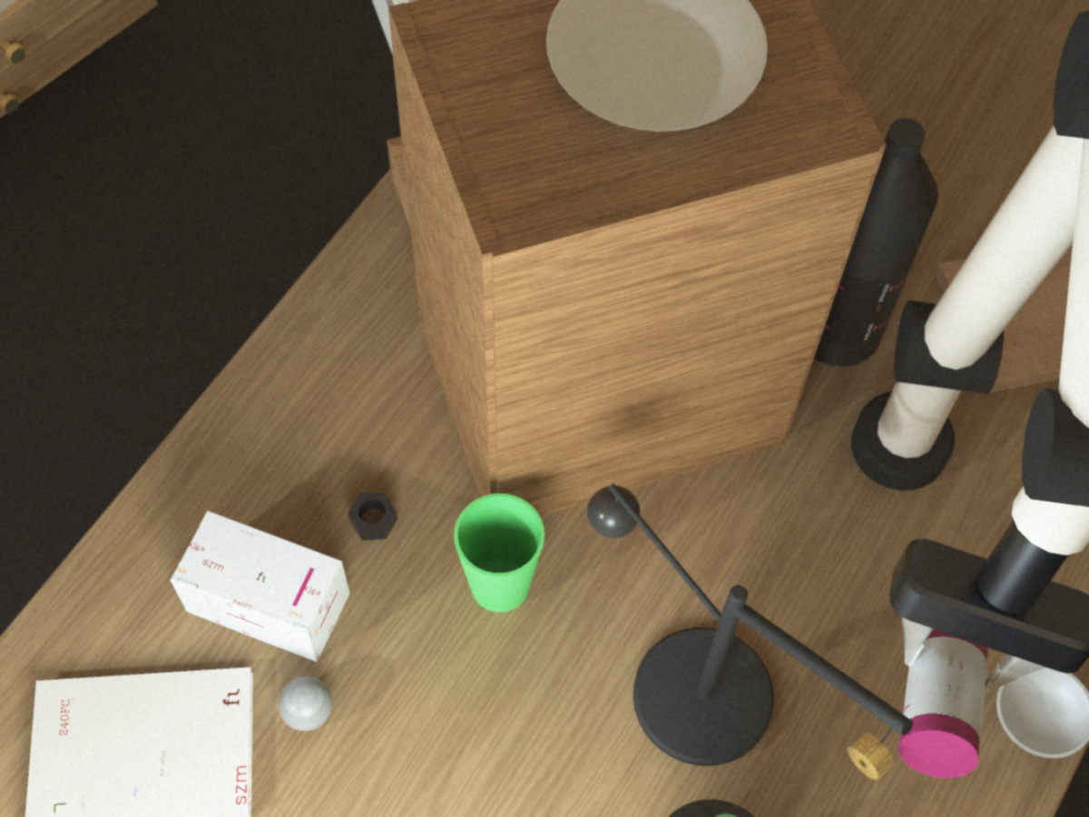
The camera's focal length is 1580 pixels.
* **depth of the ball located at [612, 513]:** 124 cm
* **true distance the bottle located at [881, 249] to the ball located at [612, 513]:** 34 cm
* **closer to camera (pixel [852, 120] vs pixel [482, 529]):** pixel [852, 120]
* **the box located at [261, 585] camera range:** 134 cm
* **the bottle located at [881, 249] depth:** 136 cm
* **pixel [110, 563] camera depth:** 143 cm
